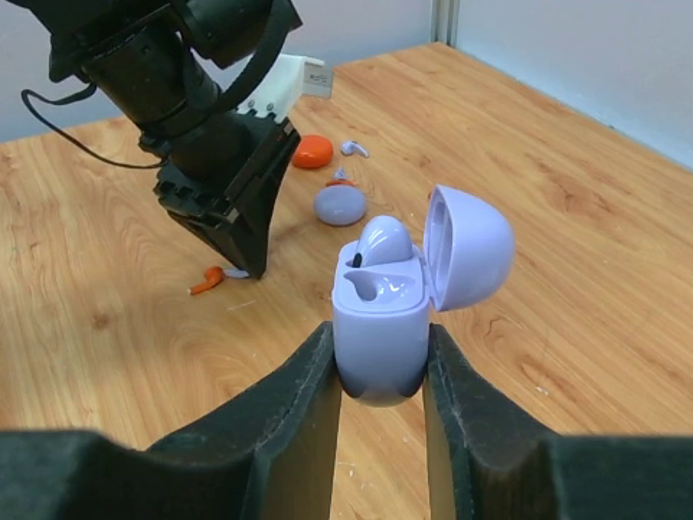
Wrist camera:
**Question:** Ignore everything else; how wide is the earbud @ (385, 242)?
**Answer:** 1.2 centimeters.

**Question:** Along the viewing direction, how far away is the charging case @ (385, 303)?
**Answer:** 11.2 centimeters.

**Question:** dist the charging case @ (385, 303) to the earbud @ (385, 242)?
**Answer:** 2.3 centimeters.

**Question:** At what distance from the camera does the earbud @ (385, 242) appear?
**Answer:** 13.1 centimeters.

